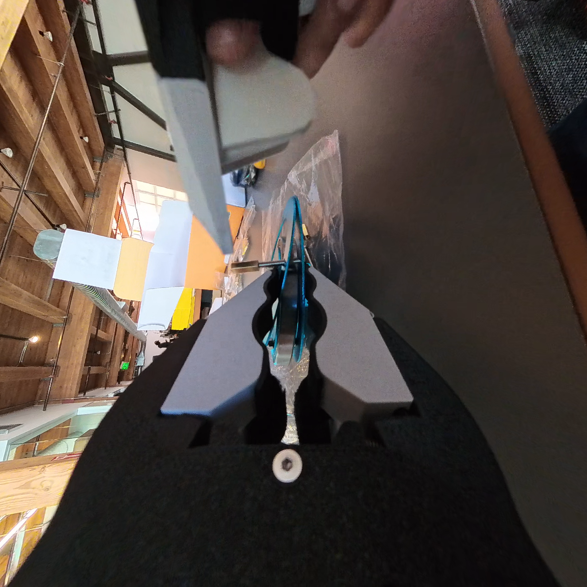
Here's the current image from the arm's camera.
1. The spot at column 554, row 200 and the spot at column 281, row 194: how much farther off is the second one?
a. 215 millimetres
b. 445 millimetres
a
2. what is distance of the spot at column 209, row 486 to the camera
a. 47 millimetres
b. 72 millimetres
a
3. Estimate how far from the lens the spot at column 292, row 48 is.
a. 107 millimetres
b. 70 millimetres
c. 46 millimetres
a
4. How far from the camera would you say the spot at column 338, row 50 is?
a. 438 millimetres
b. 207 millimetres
b
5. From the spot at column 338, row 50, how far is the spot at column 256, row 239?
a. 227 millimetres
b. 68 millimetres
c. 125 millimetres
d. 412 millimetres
a
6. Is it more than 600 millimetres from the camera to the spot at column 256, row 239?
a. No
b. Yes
a
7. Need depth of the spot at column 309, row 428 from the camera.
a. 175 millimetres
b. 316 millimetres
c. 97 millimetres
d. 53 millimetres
a
